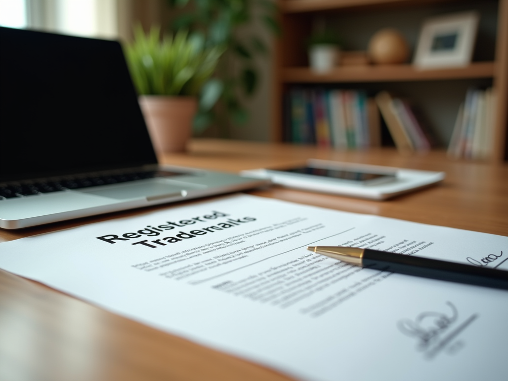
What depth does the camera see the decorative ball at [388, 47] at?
about 7.6 ft

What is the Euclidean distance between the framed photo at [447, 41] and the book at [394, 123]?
about 1.0 ft

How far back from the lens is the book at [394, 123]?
about 7.5 ft

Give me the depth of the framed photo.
about 7.5 ft

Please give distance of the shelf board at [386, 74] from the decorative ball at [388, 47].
about 0.3 ft

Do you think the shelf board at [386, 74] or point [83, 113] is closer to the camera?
point [83, 113]

